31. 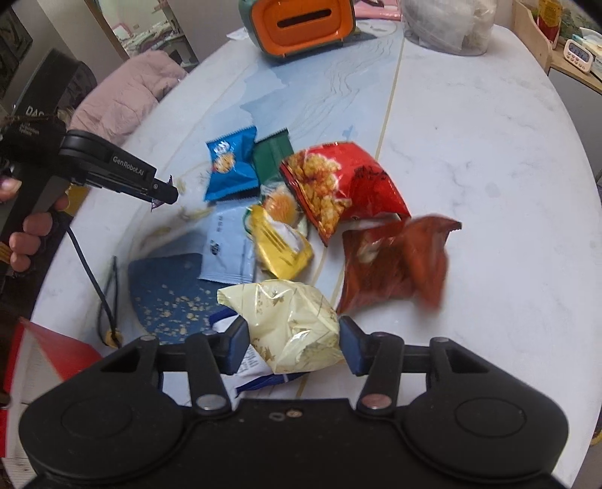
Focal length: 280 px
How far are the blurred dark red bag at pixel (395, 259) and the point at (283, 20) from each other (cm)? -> Roughly 45 centimetres in a straight line.
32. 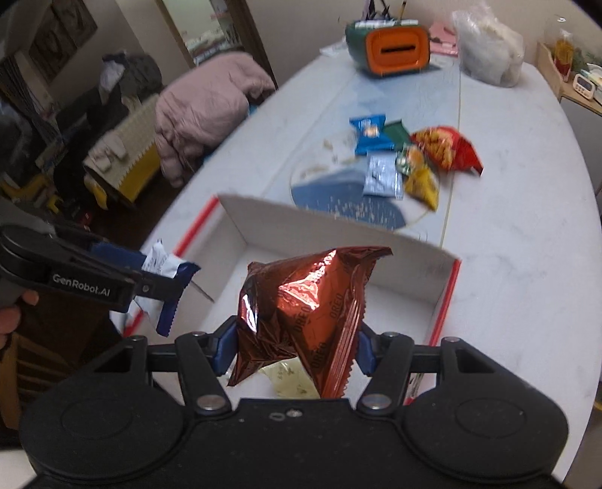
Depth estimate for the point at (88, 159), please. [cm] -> About 132 centimetres from the camera.
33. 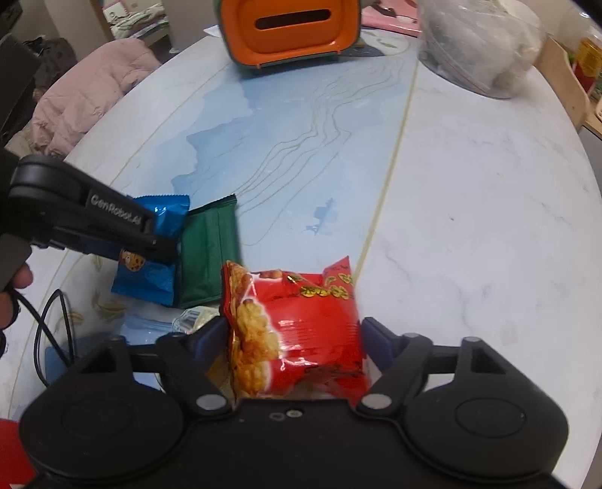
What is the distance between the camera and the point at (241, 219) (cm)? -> That's 23 centimetres.
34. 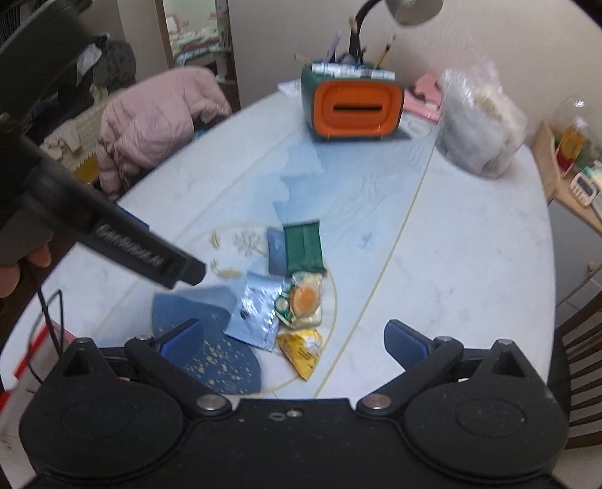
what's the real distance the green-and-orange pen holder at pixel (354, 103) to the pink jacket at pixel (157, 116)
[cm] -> Somewhere around 73 centimetres.
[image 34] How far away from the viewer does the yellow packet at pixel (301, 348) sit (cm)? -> Depth: 27 centimetres.
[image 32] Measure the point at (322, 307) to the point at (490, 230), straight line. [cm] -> It comes to 34 centimetres.
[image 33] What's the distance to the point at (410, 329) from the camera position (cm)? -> The camera is 17 centimetres from the point at (410, 329).
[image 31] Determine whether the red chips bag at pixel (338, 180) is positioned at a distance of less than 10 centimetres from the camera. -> nope
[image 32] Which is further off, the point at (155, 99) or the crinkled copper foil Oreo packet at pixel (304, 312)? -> The point at (155, 99), by depth.
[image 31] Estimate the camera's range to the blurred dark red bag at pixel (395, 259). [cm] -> Approximately 18 centimetres.
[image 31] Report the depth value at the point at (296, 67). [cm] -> It's roughly 41 centimetres from the lens.
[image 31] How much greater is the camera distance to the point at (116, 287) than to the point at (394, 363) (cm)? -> About 22 centimetres.
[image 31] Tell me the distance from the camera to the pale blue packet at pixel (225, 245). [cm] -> That's 26 centimetres.
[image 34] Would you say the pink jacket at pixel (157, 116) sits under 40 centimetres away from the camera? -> nope
